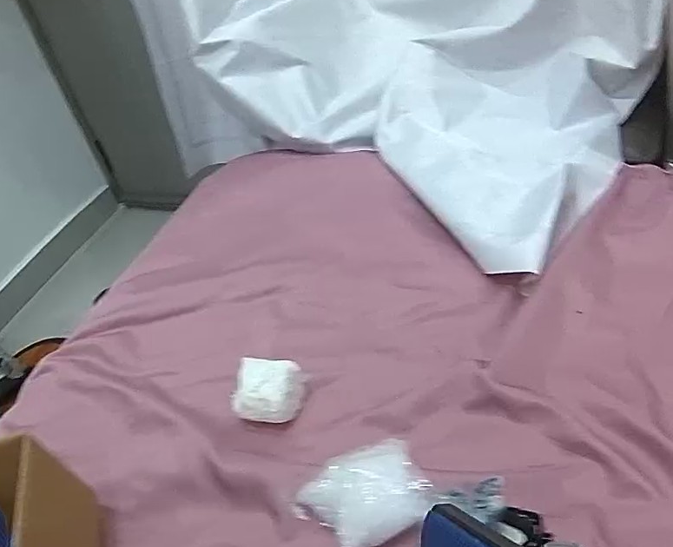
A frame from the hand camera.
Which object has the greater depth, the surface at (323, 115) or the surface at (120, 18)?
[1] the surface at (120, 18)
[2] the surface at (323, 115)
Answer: [1] the surface at (120, 18)
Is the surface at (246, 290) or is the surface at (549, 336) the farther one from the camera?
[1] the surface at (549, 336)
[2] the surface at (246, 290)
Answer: [2] the surface at (246, 290)
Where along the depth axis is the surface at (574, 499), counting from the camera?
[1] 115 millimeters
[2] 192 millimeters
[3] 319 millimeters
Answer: [3] 319 millimeters
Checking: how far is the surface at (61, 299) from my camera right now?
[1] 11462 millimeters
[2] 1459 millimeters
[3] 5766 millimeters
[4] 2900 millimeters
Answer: [2] 1459 millimeters
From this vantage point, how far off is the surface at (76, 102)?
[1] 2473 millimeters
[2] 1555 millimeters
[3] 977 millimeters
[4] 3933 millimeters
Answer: [2] 1555 millimeters
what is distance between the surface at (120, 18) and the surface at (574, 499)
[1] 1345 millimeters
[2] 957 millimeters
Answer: [1] 1345 millimeters
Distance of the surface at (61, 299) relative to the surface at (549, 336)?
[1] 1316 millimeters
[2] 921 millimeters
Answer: [1] 1316 millimeters
